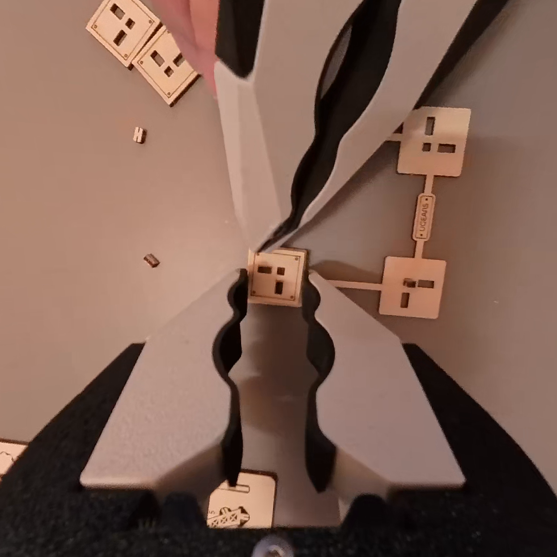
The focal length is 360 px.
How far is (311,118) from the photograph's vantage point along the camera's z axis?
0.097 m

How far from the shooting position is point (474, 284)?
0.512ft

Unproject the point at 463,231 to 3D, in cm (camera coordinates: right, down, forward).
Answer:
(7.8, -1.8, 15.5)

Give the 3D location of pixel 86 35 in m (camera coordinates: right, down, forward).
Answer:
(-0.080, -0.099, 0.160)

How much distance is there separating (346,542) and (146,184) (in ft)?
0.507

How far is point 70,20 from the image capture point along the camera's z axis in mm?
160

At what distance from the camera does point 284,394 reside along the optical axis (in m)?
0.166

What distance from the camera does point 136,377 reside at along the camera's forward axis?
0.271 feet

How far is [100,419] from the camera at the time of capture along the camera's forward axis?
0.072m

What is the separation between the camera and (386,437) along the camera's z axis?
0.226 feet

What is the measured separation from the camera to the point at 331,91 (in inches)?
4.43

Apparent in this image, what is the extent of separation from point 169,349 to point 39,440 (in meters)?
0.033

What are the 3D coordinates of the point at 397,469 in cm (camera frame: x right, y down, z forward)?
(2.2, 3.5, 6.3)

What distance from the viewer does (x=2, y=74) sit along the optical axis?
0.537 ft
